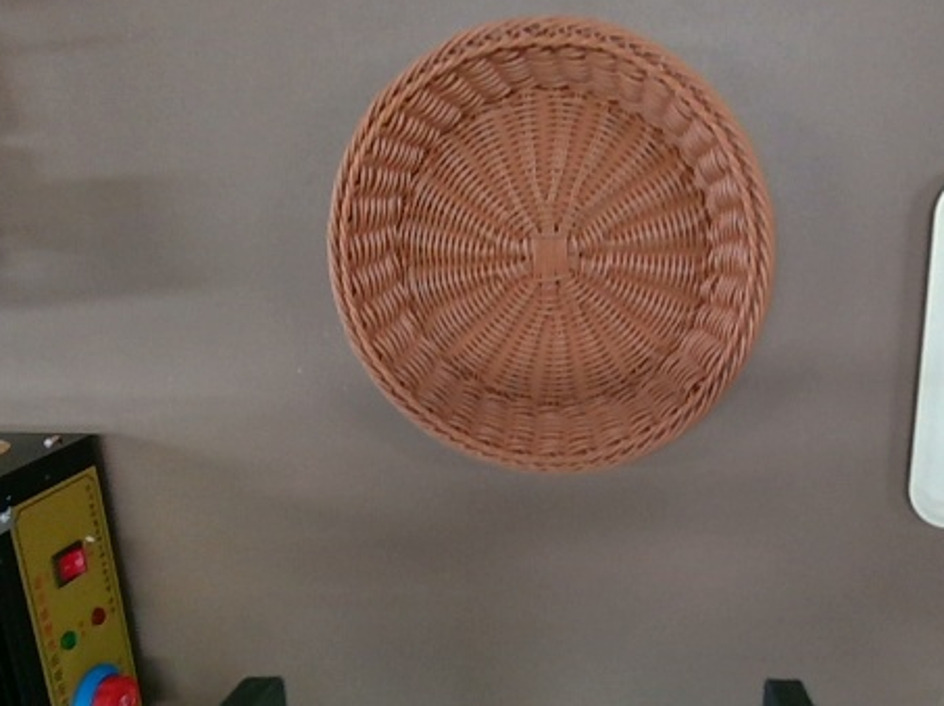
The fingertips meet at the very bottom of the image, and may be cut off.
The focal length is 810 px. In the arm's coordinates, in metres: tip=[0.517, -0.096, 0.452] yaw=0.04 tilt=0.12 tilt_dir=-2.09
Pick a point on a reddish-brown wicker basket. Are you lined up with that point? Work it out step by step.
Reddish-brown wicker basket: pixel (551, 240)
Going straight down, the gripper lands at: (607, 347)
Offset right in the image ≈ -0.039 m
Offset up in the image ≈ 0.076 m
Image right, in the arm's axes = (cos(yaw), sin(yaw)) = (cos(0.04), sin(0.04)) = (0.999, 0.040)
Image up, in the arm's axes = (-sin(yaw), cos(yaw)) = (-0.040, 0.999)
Move = offset right * image right + offset up * image up = -0.039 * (0.999, 0.040) + 0.076 * (-0.040, 0.999) = (-0.042, 0.074) m
Goal = tip + move = (0.517, -0.096) + (-0.042, 0.074) = (0.475, -0.022) m
Distance to move = sqrt((-0.042)^2 + 0.074^2) = 0.085 m
Lined up (within 0.02 m)? 0.085 >= 0.02, so no
